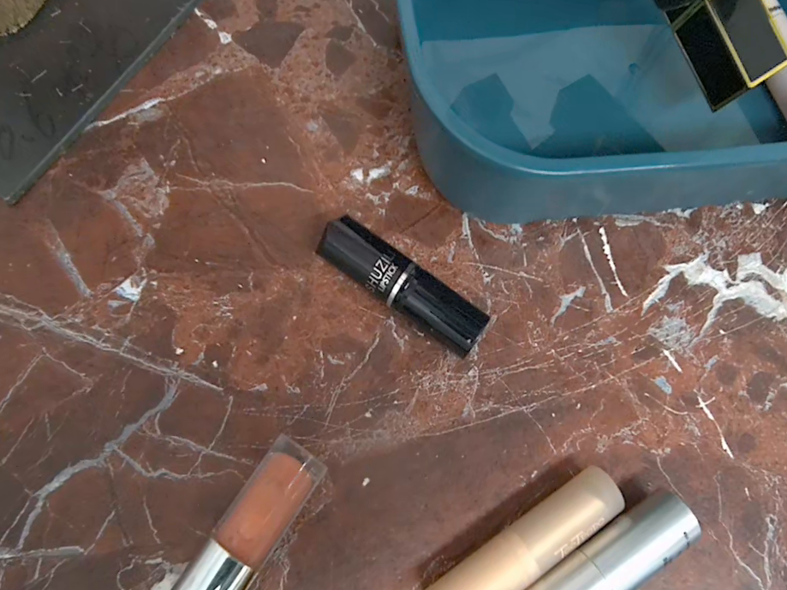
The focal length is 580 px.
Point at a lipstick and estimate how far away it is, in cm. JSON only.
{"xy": [350, 247], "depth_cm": 23.4}
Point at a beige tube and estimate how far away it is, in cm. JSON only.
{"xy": [556, 526], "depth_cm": 21.9}
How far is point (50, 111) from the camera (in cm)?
25.1
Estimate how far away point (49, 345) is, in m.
0.234
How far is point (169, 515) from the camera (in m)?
0.225
